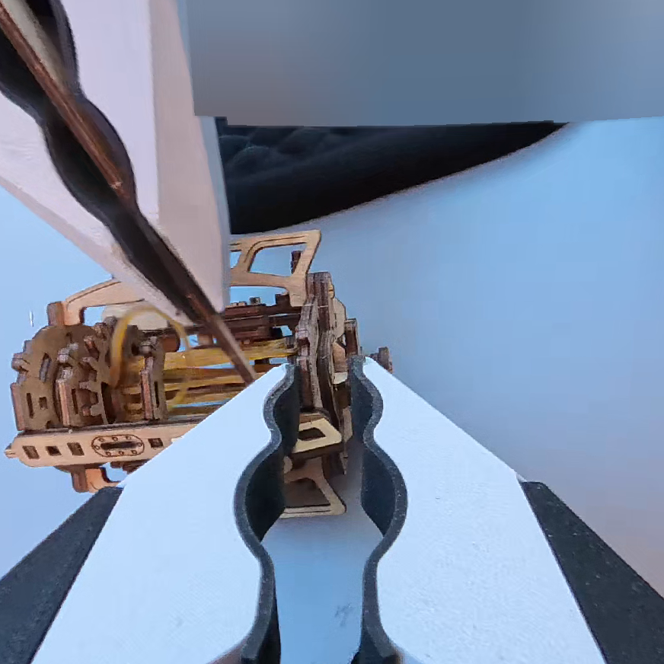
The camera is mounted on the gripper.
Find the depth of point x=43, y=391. 158 millimeters
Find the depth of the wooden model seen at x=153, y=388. 154 millimeters
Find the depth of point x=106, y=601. 72 millimeters
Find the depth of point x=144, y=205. 131 millimeters
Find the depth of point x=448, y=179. 244 millimeters
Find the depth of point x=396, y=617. 70 millimeters
